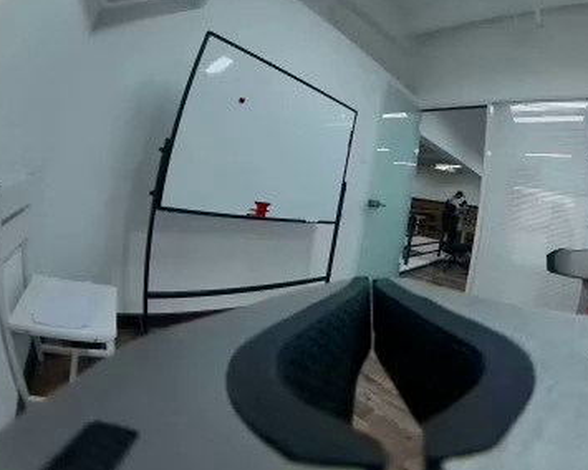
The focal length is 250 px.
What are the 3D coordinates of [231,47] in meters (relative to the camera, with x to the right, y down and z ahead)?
(-0.392, -0.936, 1.100)

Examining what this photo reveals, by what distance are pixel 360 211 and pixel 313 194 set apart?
0.851 metres

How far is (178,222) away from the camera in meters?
1.584

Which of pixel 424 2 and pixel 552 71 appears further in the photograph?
pixel 424 2

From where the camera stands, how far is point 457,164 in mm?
3565

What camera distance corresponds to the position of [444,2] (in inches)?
66.49

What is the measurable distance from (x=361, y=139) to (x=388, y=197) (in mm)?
752

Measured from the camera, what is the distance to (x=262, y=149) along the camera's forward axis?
140.5 centimetres

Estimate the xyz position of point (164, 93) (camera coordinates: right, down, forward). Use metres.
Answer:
(-0.798, -0.752, 1.303)

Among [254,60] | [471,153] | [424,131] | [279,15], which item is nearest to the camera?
[254,60]

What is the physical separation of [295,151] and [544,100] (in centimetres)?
261.2

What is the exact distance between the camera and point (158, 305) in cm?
166.9

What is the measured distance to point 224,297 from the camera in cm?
191.0

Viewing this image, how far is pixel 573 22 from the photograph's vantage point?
891 millimetres

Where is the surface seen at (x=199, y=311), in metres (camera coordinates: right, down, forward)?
(-0.657, 0.542, 1.834)

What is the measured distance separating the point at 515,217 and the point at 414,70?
7.912 feet

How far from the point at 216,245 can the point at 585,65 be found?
3.791 metres

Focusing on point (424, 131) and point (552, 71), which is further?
point (424, 131)

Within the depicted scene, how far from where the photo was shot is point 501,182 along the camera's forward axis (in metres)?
1.982

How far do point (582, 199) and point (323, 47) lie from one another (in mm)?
2828

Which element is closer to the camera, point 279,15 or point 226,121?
point 226,121

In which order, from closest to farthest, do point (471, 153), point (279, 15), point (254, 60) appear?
point (254, 60) < point (279, 15) < point (471, 153)

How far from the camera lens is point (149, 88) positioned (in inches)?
49.19
